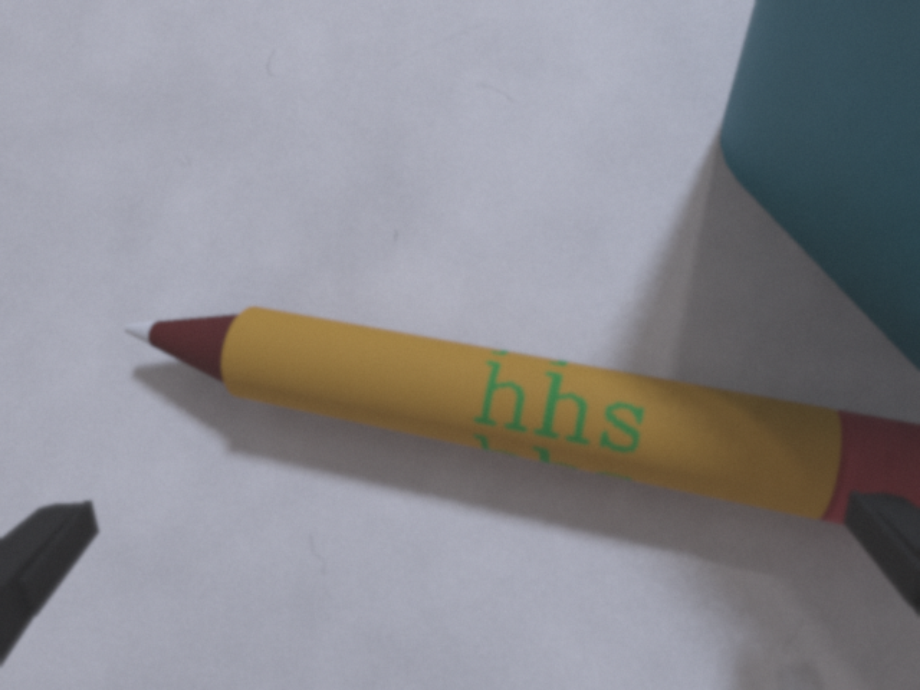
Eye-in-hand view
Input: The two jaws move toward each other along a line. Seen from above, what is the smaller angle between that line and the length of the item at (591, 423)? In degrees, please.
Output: 13 deg.
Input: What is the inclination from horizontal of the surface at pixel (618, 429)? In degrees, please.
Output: 13 deg.
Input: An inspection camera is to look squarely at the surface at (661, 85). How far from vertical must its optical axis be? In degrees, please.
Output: 0 deg.
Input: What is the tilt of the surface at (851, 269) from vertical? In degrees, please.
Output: 0 deg.
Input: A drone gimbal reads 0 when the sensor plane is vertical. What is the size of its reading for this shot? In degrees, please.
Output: 72 deg.
